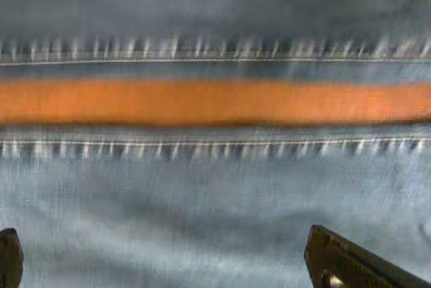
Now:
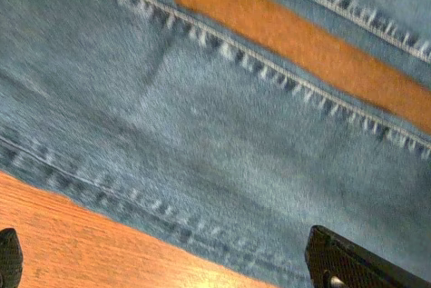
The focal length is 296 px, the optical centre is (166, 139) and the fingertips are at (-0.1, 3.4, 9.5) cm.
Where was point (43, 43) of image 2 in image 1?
out of view
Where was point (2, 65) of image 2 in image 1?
out of view
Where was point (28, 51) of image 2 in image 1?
out of view
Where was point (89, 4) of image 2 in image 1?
out of view
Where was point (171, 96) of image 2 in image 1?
[17, 206]
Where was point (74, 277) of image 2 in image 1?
out of view
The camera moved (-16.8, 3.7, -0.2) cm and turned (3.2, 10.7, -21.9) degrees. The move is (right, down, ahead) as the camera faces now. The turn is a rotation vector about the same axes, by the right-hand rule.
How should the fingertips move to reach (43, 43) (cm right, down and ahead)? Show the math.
Same point in image 1: out of view, so can't triangulate
Depth by eye ≈ 17.9 cm
Right of the camera = (x − centre x) × depth / focal length = (43 − 166) × 17.9 / 296 = -7.4 cm
Down from the camera = (y − centre y) × depth / focal length = (43 − 139) × 17.9 / 296 = -5.8 cm
From the fingertips = (right, down, depth) − fingertips = (-7.4, -5.8, 17.9) − (-0.1, 3.4, 9.5) = (-7.3, -9.2, 8.4) cm
Between the fingers? no
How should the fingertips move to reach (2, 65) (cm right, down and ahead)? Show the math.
Same point in image 1: out of view, so can't triangulate
Depth by eye ≈ 17.4 cm
Right of the camera = (x − centre x) × depth / focal length = (2 − 166) × 17.4 / 296 = -9.6 cm
Down from the camera = (y − centre y) × depth / focal length = (65 − 139) × 17.4 / 296 = -4.3 cm
From the fingertips = (right, down, depth) − fingertips = (-9.6, -4.3, 17.4) − (-0.1, 3.4, 9.5) = (-9.5, -7.7, 7.9) cm
Between the fingers? no
